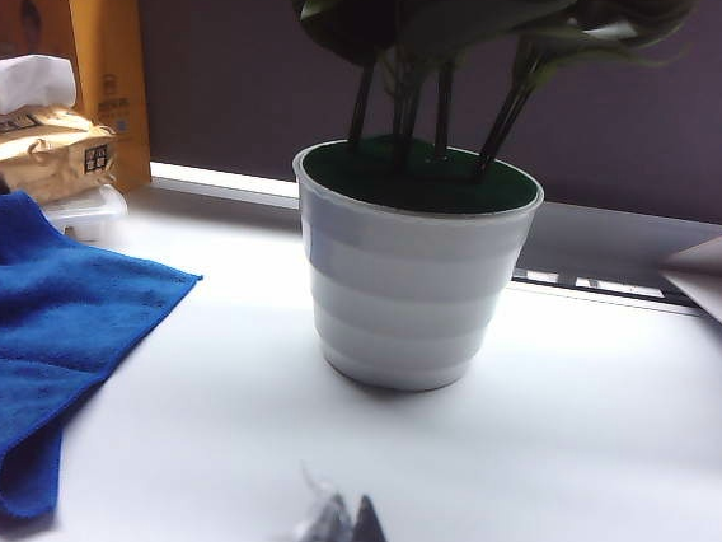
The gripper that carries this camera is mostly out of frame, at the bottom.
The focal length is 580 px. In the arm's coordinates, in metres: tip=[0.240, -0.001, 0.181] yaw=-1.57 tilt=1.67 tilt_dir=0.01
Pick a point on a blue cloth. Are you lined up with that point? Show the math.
Blue cloth: pixel (64, 339)
Where the gripper would land, going straight down: below the picture
Error right in the picture ~ -0.211 m
Error up in the picture ~ 0.268 m
Picture right, in the arm's axes = (cos(yaw), sin(yaw)) = (cos(-1.57), sin(-1.57)) = (0.001, -1.000)
Picture up, in the arm's axes = (-sin(yaw), cos(yaw)) = (1.000, 0.001)
Move = error right * picture right + error up * picture up = -0.211 * (0.001, -1.000) + 0.268 * (1.000, 0.001) = (0.268, 0.211) m
Goal = tip + move = (0.240, -0.001) + (0.268, 0.211) = (0.508, 0.210) m
Length of the move = sqrt(0.268**2 + 0.211**2) = 0.341 m
Lined up (within 0.02 m)? 0.341 >= 0.02, so no
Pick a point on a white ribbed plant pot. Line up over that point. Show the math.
White ribbed plant pot: pixel (413, 280)
Where the gripper would land, going straight down: below the picture
Error right in the picture ~ 0.017 m
Error up in the picture ~ 0.235 m
Picture right, in the arm's axes = (cos(yaw), sin(yaw)) = (cos(-1.57), sin(-1.57)) = (0.001, -1.000)
Picture up, in the arm's axes = (-sin(yaw), cos(yaw)) = (1.000, 0.001)
Move = error right * picture right + error up * picture up = 0.017 * (0.001, -1.000) + 0.235 * (1.000, 0.001) = (0.235, -0.017) m
Goal = tip + move = (0.240, -0.001) + (0.235, -0.017) = (0.475, -0.018) m
Length of the move = sqrt(0.235**2 + (-0.017)**2) = 0.236 m
Already lined up (within 0.02 m)? 0.236 >= 0.02, so no
